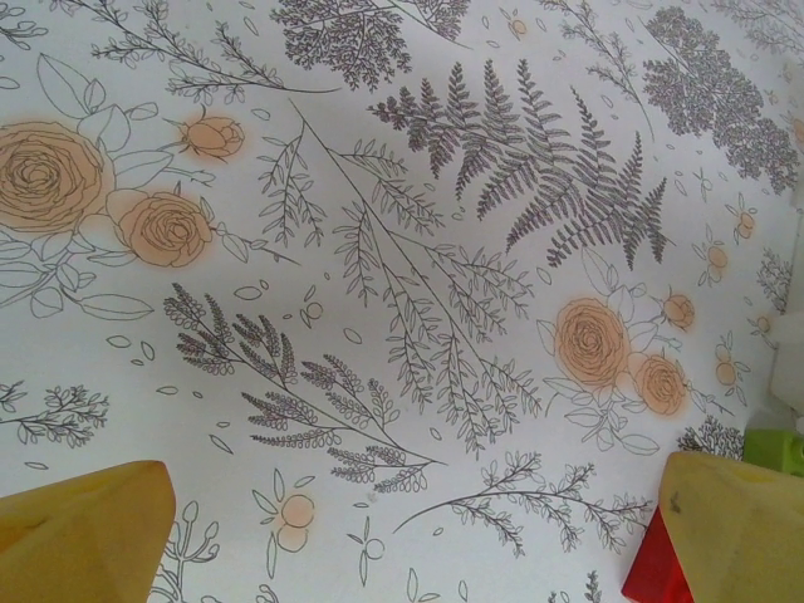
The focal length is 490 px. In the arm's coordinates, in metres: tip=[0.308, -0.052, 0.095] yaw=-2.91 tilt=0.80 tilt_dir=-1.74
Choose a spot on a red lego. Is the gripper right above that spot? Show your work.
Red lego: pixel (653, 572)
Going straight down, the gripper lands at: (327, 464)
Error right in the image ≈ 0.126 m
Error up in the image ≈ -0.044 m
Image right, in the arm's axes = (cos(yaw), sin(yaw)) = (cos(-2.91), sin(-2.91)) = (-0.973, -0.230)
Image up, in the arm's axes = (-sin(yaw), cos(yaw)) = (0.230, -0.973)
Move = error right × image right + error up × image up = 0.126 × (-0.973, -0.230) + (-0.044) × (0.230, -0.973) = (-0.133, 0.014) m
Target = tip + move = (0.308, -0.052) + (-0.133, 0.014) = (0.175, -0.038) m
Distance to move = √((-0.133)² + 0.014²) = 0.134 m
Lined up (within 0.02 m)? 0.134 ≥ 0.02, so no
